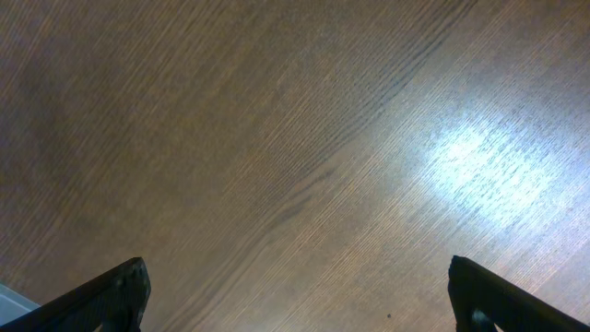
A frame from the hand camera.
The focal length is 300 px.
pixel [395, 65] distance to camera	28 centimetres
pixel [177, 275] depth from viewpoint	31 centimetres
estimated 3D distance, pixel [148, 125] to pixel [384, 318]	32 centimetres
